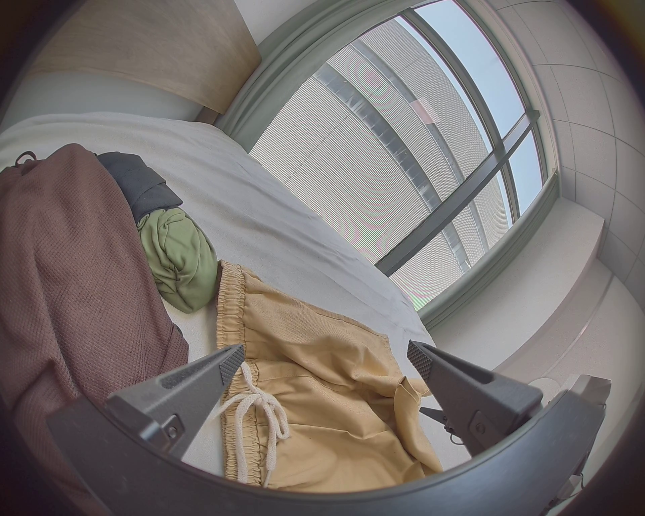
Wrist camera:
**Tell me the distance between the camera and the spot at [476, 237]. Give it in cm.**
About 128.8 cm.

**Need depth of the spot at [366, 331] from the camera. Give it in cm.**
About 41.1 cm.

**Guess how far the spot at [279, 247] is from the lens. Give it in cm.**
About 39.0 cm.

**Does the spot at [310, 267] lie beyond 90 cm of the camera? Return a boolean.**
False

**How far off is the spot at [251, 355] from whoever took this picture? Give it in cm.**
About 15.6 cm.

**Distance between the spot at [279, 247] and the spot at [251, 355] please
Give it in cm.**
About 26.7 cm.

